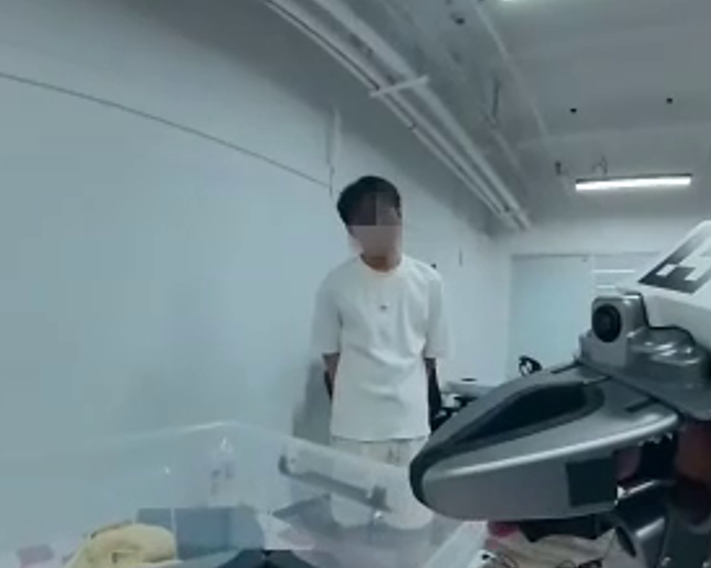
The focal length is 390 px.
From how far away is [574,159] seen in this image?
482.6cm

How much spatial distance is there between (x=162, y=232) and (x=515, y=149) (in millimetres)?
4474

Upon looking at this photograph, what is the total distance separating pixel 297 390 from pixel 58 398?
138.6 centimetres

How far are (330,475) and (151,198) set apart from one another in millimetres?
1515

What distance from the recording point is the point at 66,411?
3.796ft

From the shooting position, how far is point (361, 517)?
0.432m

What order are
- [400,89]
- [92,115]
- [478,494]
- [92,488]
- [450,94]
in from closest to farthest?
1. [478,494]
2. [92,488]
3. [92,115]
4. [400,89]
5. [450,94]

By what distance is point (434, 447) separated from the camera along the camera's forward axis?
166 mm

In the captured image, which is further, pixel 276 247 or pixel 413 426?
pixel 276 247

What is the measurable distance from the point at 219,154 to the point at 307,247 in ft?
2.566

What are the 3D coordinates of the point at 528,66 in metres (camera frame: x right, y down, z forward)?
(1.624, -2.002, 3.501)

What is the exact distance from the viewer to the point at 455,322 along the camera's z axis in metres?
4.450

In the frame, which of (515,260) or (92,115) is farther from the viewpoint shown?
(515,260)

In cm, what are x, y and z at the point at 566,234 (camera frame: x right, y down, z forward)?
(279.9, -70.4, 521.3)

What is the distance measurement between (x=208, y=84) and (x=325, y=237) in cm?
115.3

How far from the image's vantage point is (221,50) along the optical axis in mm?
1939

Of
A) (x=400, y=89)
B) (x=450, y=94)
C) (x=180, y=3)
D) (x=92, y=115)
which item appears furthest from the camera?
(x=450, y=94)

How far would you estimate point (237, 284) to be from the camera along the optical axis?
1934 millimetres

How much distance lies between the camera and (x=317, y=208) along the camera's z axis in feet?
8.270

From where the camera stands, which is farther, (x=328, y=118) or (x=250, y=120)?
(x=328, y=118)

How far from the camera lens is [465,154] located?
356.8 cm

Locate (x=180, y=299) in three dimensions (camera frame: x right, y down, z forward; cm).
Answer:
(-77.8, 5.3, 164.3)

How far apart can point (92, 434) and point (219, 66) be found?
1.926 metres
